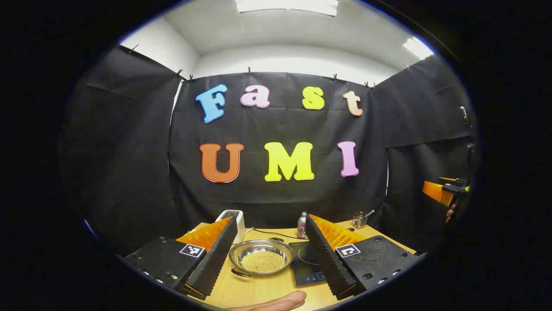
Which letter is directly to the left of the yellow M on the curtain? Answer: The letter U is directly to the left of the M.
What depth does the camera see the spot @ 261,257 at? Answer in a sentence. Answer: Relative to the camera, the spot @ 261,257 sits at a depth of 16.9 in.
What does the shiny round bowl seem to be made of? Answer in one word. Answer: Metal
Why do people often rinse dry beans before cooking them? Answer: To remove dust and grit
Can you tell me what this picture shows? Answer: A fisheye view from a gripper shows a wooden table with various items on it, in front of a dark curtain decorated with big colorful letters.
